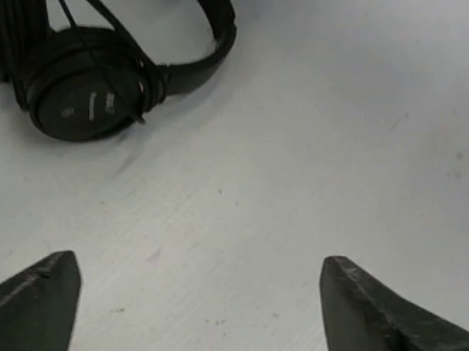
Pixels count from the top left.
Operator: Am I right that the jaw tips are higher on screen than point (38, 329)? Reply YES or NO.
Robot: YES.
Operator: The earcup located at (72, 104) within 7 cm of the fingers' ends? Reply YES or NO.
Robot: NO.
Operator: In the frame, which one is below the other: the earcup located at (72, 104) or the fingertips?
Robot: The fingertips.
